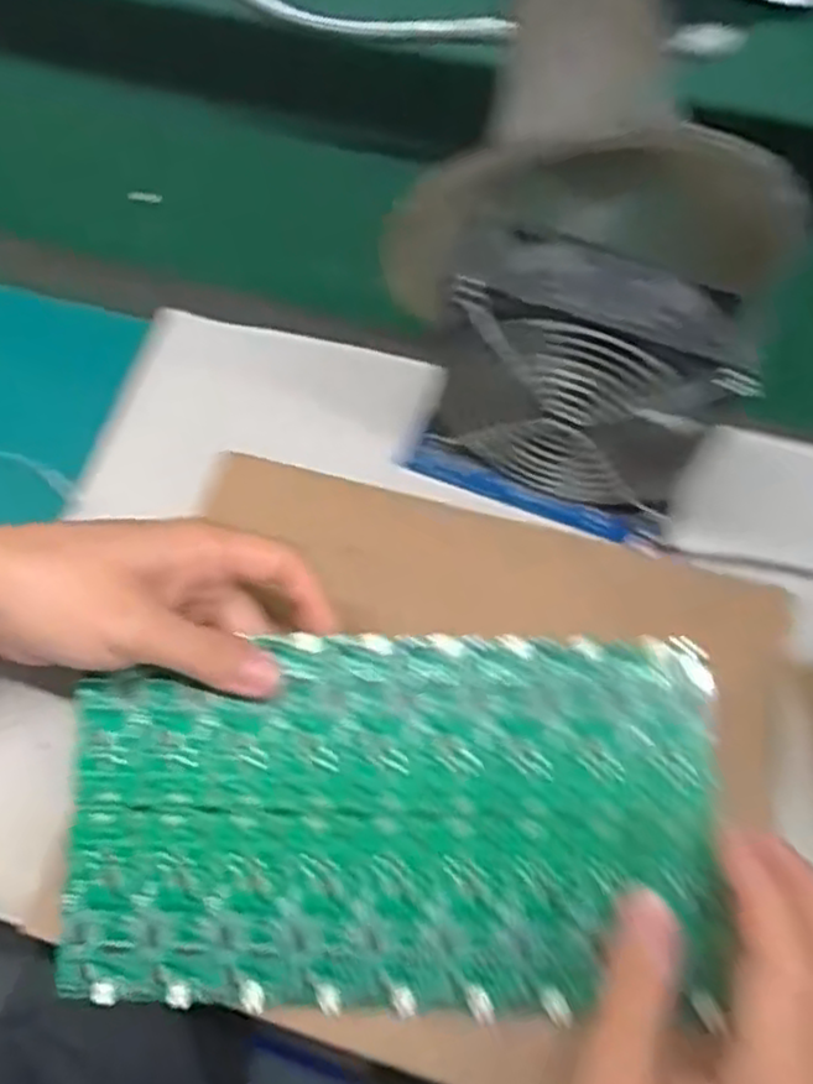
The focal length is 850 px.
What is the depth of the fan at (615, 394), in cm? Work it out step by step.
Edge pixels: (451, 288), (757, 395)
Physical size ≈ 14.4 cm
Size in pixels = √((757 - 451)² + (395 - 288)²) = 324 px
Distance from the camera = focal length × physical size / size in pixels = 850 × 14.4 / 324 = 37.8 cm
